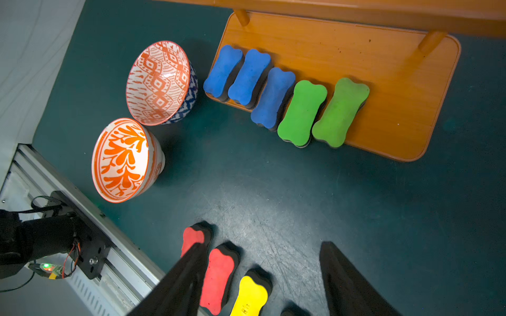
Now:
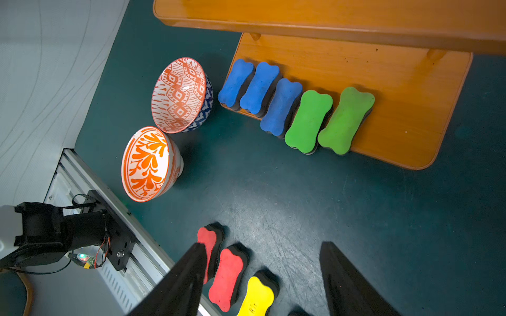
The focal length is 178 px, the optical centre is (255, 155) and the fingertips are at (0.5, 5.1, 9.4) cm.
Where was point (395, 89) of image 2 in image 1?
[388, 81]
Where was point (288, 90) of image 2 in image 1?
[280, 80]
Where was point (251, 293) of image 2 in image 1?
[244, 293]
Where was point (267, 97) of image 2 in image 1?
[258, 87]
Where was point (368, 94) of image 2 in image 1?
[363, 86]
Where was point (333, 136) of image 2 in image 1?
[328, 128]
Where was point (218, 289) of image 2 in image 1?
[208, 292]
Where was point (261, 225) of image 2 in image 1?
[252, 222]
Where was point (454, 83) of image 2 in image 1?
[443, 76]
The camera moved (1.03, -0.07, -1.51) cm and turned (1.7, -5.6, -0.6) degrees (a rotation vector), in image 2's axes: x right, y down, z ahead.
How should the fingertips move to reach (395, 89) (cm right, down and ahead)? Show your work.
Same point in image 1: (388, 81)
Lens distortion: small
Without the rotation = (388, 81) rotated by (-1.7, 5.6, 0.6) degrees = (416, 83)
Disparity in x = 416 - 395 = 21 px
Pixels from centre = 416 - 255 = 161 px
Depth = (focal length · move right - pixels from centre · move ahead) / disparity = (178 · 1.03 - 161 · (-1.51)) / 21 = (183.34 - (-243.11)) / 21 = 426.45 / 21 = 20.3 cm
Right of the camera ≈ 16.0 cm
Down from the camera ≈ -7.0 cm
Offset = (right, down, depth) - fingertips = (16.0, -7.0, 20.3) - (0.5, 5.1, 9.4) = (15.5, -12.1, 10.9) cm
If I closed now, would that point be between the fingertips? no
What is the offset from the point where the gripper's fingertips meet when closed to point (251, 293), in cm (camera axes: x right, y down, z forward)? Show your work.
Same point in image 1: (244, 293)
Lens distortion: small
Without the rotation = (244, 293) rotated by (-1.7, 5.6, 0.6) degrees = (260, 301)
Disparity in x = 260 - 251 = 9 px, too small to triangulate
Estimated depth ≈ 23.0 cm
Right of the camera ≈ -0.5 cm
Down from the camera ≈ 16.7 cm
Offset = (right, down, depth) - fingertips = (-0.5, 16.7, 23.0) - (0.5, 5.1, 9.4) = (-1.0, 11.6, 13.6) cm
If I closed now, would that point be between the fingertips? no
